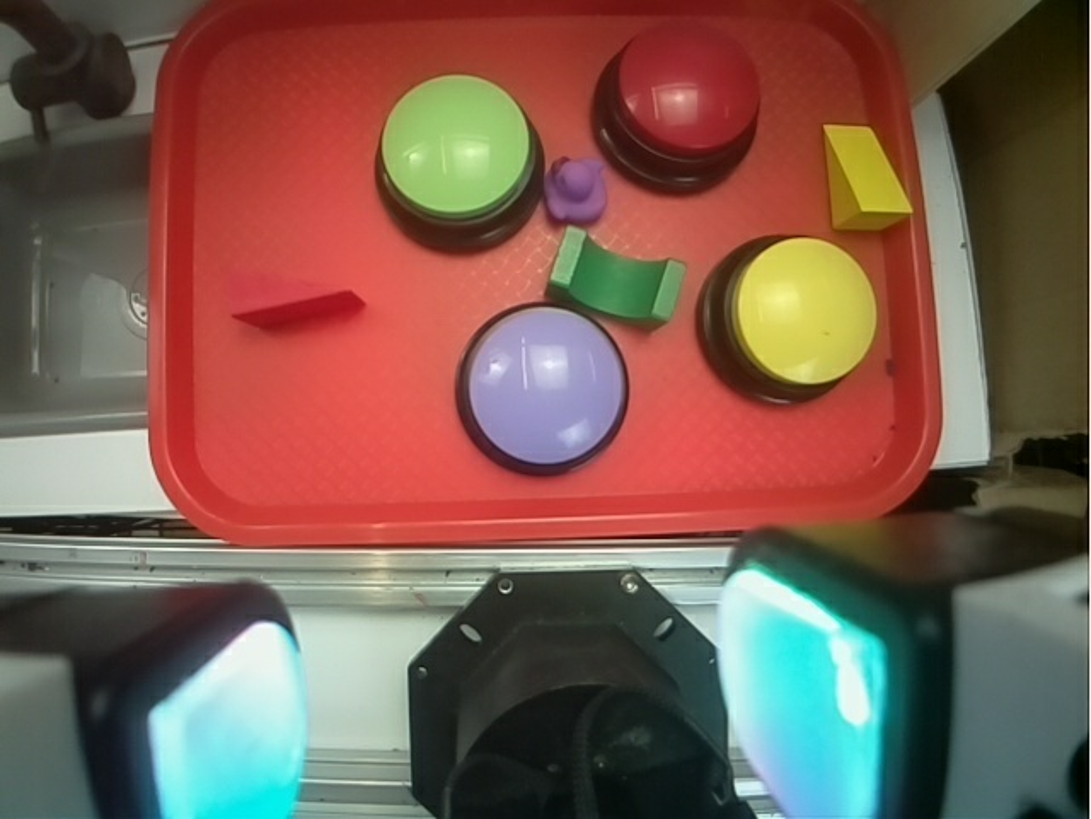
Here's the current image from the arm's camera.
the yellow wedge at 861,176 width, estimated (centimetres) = 4
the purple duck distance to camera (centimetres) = 28
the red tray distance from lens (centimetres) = 29
